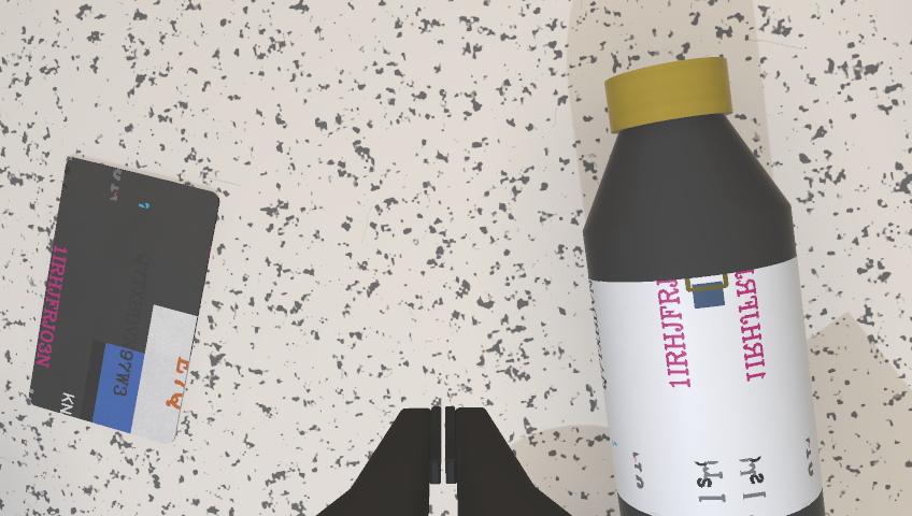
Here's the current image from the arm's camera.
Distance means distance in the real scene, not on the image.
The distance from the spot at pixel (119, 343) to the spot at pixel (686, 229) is 18.4 cm.
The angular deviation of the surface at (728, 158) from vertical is 50 deg.
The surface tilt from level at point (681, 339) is 18 deg.
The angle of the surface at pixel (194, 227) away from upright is 90 deg.
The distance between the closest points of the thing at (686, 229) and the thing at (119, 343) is 11.6 cm.
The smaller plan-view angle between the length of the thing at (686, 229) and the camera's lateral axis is 82 deg.
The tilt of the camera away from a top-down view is 10 deg.
